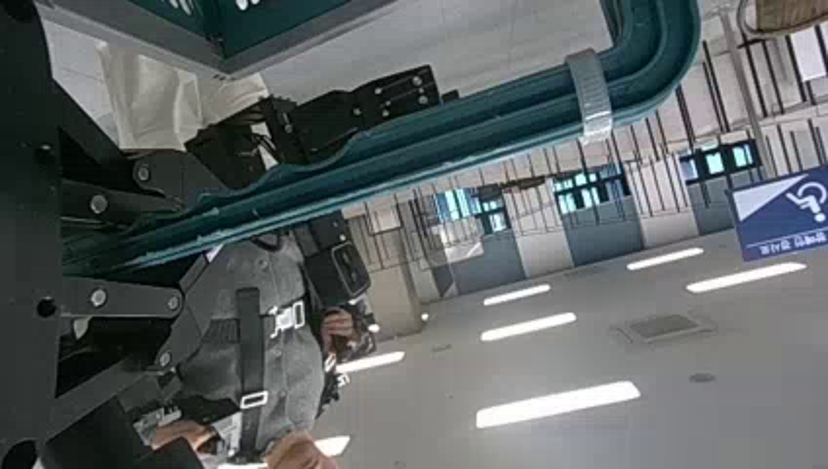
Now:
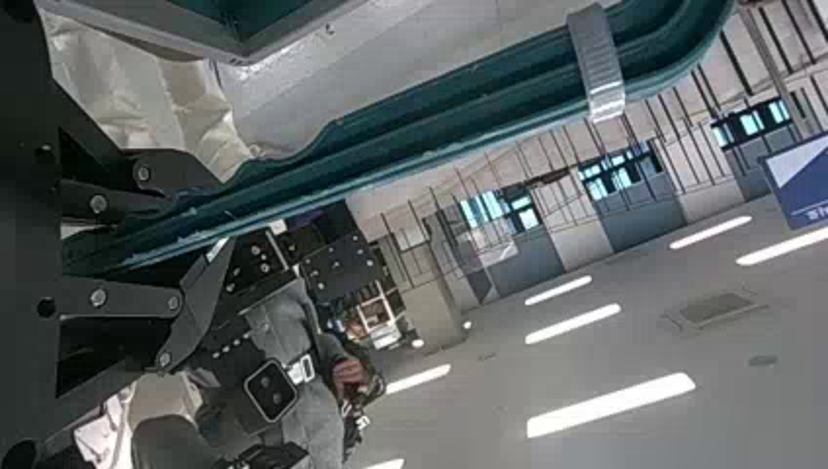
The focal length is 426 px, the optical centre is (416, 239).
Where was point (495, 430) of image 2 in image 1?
[443, 418]
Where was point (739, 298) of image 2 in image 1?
[687, 320]
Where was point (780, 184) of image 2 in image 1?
[741, 217]
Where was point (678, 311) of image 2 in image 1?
[629, 326]
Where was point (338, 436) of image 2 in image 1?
[317, 390]
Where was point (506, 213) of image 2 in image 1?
[477, 213]
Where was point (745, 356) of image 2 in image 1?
[687, 372]
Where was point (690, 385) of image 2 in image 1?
[634, 394]
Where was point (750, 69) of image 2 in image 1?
[730, 107]
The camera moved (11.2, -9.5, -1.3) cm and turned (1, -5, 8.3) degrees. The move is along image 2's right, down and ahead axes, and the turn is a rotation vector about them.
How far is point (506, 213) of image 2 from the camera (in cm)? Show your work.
In image 1: (477, 213)
Lens distortion: small
Corrected for the turn = (477, 213) rotated by (-1, 5, -8.3) degrees = (511, 209)
Disparity in x = 511 − 506 = 5 px, too small to triangulate
Depth ≈ 767.9 cm
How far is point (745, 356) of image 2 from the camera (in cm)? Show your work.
In image 1: (687, 372)
Lens distortion: small
Corrected for the turn = (687, 372) rotated by (-1, 5, -8.3) degrees = (763, 343)
Disparity in x = 763 − 745 = 18 px
Pixels from centre = 763 − 416 = 347 px
Depth = (focal length × move right − pixels from centre × move ahead) / disparity = (426 × 11.2 − 347 × (-1.3)) / 18 = (4771.2 − (-451.1)) / 18 = 5222.3 / 18 = 290.1 cm
